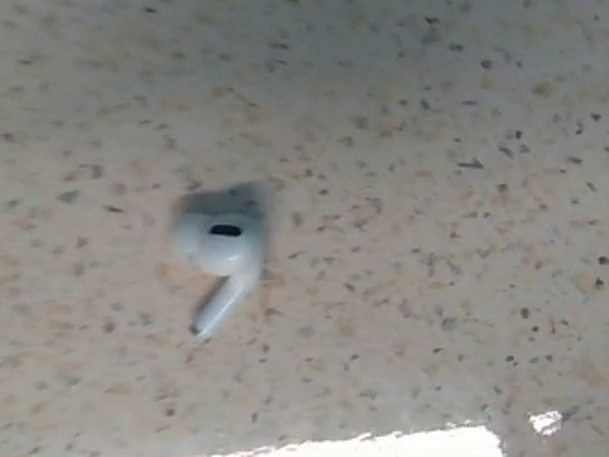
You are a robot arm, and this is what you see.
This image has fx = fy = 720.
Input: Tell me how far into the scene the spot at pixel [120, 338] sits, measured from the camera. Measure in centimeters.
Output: Around 18.1 centimeters.
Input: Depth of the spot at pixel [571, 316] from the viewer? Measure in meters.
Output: The camera is 0.177 meters from the spot at pixel [571, 316].
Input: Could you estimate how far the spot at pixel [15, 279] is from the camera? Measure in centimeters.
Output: The depth is 17.9 centimeters.
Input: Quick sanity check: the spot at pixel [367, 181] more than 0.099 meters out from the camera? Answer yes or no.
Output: Yes.
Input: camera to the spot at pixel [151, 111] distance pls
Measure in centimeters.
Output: Approximately 17.2 centimeters.
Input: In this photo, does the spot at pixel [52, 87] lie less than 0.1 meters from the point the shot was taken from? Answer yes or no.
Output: No.
